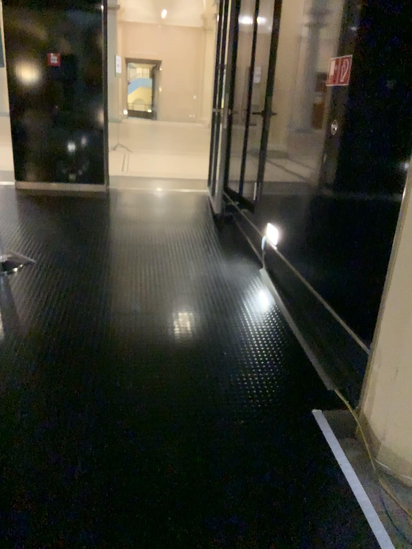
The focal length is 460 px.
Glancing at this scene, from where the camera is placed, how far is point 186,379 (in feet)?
7.98

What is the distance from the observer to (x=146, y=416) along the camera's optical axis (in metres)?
2.15

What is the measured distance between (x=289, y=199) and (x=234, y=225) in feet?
4.51

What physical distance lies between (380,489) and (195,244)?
2691 mm

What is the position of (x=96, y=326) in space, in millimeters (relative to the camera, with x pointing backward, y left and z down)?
(-2852, 672, 356)

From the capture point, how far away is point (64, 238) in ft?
13.8

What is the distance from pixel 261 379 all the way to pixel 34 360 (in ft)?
4.03

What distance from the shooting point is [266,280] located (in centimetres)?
362

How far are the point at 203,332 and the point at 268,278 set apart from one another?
0.98m

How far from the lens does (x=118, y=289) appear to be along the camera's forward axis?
3.31 metres

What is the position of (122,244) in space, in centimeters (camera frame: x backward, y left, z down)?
(-412, 74, -21)

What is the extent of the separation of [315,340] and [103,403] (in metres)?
1.31

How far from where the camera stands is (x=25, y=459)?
1866 mm

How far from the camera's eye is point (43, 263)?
369cm

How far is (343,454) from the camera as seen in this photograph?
2.15 metres

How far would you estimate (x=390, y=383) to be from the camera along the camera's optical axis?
80.4 inches

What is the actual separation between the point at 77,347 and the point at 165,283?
1.00 metres

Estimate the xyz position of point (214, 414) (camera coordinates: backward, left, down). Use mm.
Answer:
(-2201, -45, 694)
